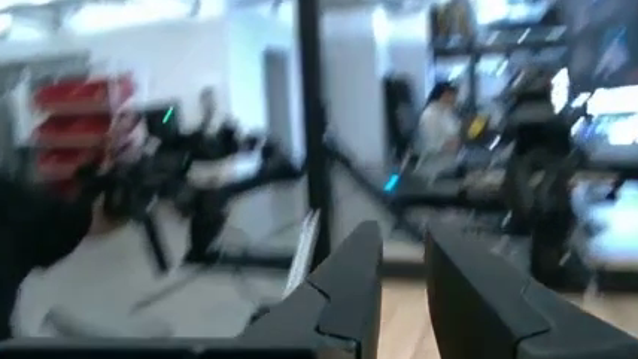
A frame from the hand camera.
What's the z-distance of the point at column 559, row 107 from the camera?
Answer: 54.4 centimetres
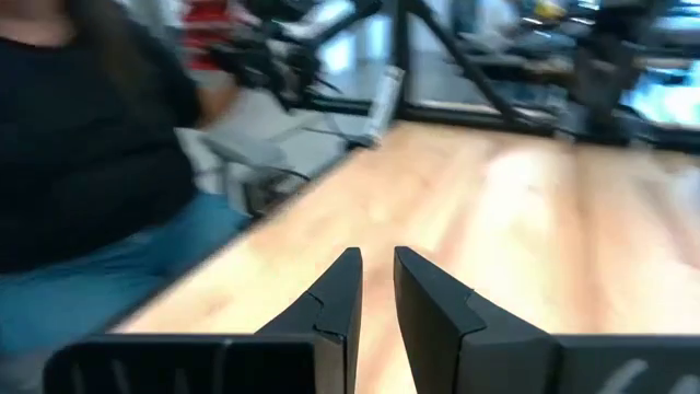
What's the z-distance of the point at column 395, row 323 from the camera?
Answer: 27.5 centimetres
